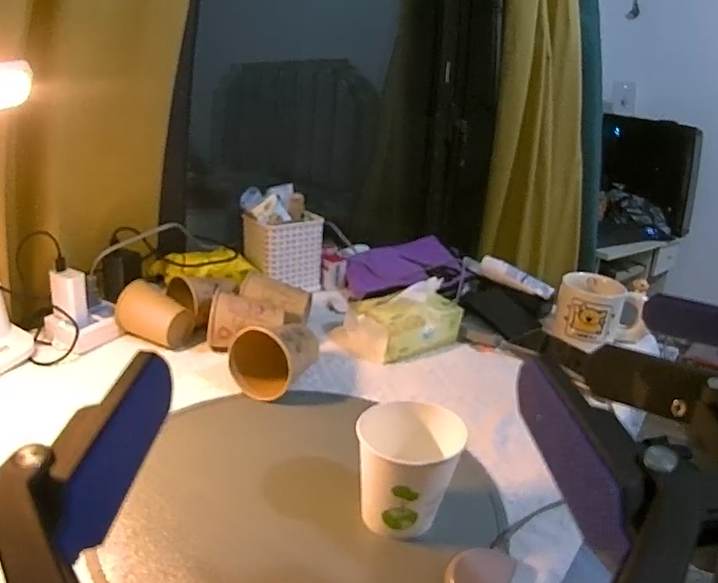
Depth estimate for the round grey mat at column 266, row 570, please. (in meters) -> Roughly 0.270 meters.
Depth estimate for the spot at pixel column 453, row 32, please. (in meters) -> Roughly 1.144 meters.
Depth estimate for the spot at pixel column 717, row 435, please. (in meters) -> Roughly 0.099 meters.
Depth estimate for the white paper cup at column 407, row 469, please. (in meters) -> Roughly 0.270 meters.
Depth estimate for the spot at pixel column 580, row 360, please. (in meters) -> Roughly 0.547 meters.
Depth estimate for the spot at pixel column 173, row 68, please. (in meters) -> Roughly 0.531 meters.
